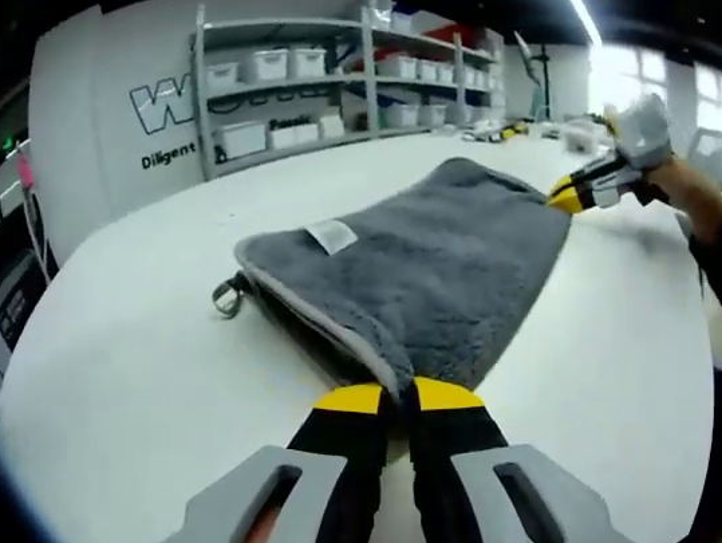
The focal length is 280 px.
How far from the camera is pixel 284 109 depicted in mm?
2564

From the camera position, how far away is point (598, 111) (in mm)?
3436

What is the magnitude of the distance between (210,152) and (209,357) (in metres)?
2.141

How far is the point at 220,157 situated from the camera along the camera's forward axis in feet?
7.000

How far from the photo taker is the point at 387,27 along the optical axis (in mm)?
2145

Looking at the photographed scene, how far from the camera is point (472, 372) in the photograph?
0.127 m

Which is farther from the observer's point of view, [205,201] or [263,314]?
[205,201]

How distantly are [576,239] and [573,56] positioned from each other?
6619 mm

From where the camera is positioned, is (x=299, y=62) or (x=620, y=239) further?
(x=299, y=62)

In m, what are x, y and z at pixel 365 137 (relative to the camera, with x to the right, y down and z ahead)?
(0.016, -1.322, 2.596)

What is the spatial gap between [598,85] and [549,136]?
5.034 meters

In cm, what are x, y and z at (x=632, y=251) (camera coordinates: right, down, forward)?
(28.8, -1.7, 19.8)

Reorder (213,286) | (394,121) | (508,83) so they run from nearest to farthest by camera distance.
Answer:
1. (213,286)
2. (394,121)
3. (508,83)

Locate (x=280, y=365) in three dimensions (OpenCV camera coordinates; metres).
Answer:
(-0.049, 0.056, 0.158)

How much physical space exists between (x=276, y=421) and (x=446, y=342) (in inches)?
3.83

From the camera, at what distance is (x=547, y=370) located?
0.400ft

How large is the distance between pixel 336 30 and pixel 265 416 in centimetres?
305.4

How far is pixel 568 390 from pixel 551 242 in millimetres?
165

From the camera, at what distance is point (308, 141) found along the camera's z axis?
98.21 inches

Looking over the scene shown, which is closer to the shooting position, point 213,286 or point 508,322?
point 508,322

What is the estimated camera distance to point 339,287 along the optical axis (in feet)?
0.589

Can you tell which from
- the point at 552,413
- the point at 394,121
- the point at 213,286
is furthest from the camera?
the point at 394,121

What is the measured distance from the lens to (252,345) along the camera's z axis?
6.90 inches
